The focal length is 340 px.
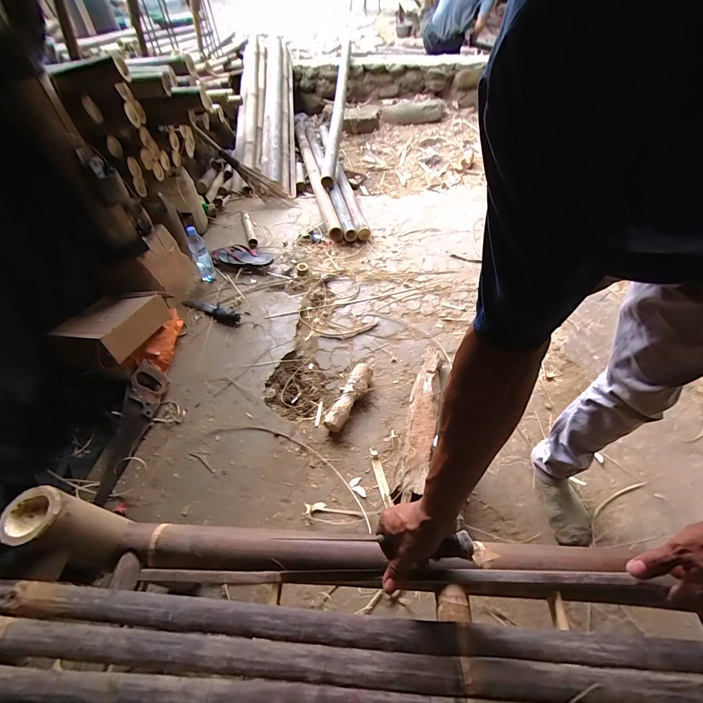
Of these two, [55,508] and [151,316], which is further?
[151,316]

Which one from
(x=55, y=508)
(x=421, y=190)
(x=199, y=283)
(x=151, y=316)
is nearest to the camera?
(x=55, y=508)

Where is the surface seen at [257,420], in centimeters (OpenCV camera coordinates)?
(-29.5, 21.8, 106.1)

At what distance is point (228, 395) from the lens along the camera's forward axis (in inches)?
43.96

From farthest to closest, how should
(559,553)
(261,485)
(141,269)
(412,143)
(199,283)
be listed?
(412,143) → (199,283) → (141,269) → (261,485) → (559,553)

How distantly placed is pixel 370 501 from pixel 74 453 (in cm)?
86.0

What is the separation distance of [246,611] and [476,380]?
39.2cm

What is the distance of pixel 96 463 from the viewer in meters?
0.951

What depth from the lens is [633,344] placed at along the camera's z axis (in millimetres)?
601

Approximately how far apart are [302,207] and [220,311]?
91.4cm

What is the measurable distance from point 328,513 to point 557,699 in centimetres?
58.7

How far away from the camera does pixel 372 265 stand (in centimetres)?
159.8

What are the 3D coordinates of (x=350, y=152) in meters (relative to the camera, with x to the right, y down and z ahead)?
(-0.006, -1.426, 2.419)

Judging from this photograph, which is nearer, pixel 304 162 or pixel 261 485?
pixel 261 485

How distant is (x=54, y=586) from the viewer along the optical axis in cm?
40.9

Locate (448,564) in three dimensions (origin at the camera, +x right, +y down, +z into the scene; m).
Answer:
(0.133, 0.290, 0.461)

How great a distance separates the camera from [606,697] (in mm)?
392

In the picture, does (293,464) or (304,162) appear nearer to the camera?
(293,464)

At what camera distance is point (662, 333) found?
0.545 m

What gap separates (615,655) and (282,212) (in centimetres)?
195.5

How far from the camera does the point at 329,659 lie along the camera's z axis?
1.283 feet

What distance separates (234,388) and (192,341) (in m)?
0.278

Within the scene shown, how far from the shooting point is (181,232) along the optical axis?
1.408 metres
